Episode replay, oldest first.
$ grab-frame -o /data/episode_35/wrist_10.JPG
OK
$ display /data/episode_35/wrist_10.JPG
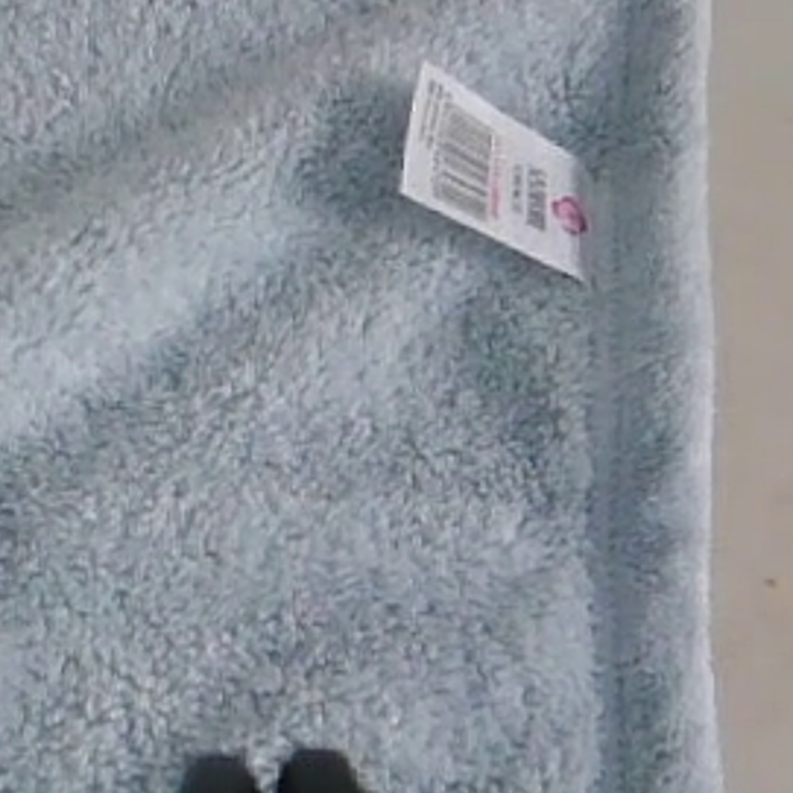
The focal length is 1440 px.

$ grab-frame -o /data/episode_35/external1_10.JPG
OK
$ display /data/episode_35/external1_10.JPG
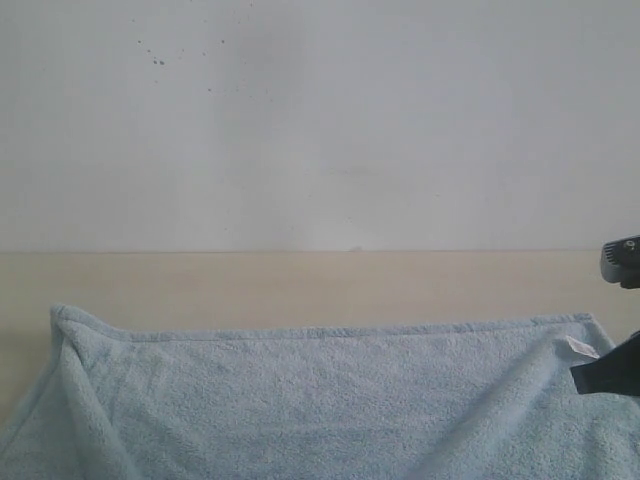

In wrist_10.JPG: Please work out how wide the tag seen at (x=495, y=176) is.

Roughly 0.039 meters.

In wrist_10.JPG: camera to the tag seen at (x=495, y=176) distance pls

Roughly 0.269 meters.

